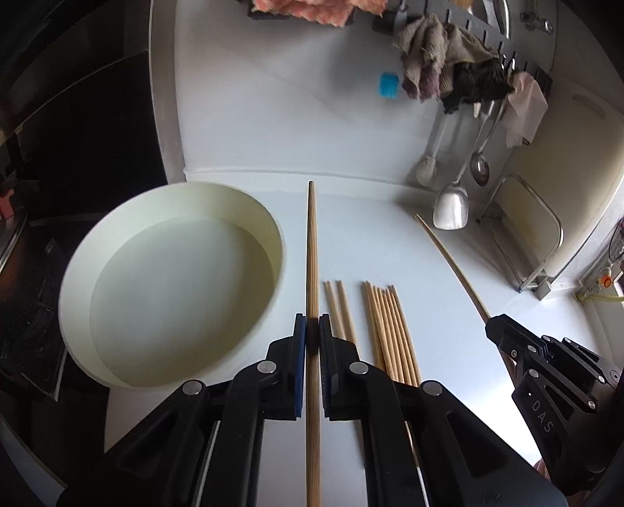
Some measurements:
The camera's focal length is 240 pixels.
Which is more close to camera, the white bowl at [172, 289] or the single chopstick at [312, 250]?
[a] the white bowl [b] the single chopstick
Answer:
b
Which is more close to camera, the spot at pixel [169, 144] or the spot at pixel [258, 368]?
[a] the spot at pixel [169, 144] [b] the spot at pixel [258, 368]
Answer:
b
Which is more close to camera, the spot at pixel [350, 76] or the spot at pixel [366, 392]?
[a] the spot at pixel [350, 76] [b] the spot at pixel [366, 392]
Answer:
b
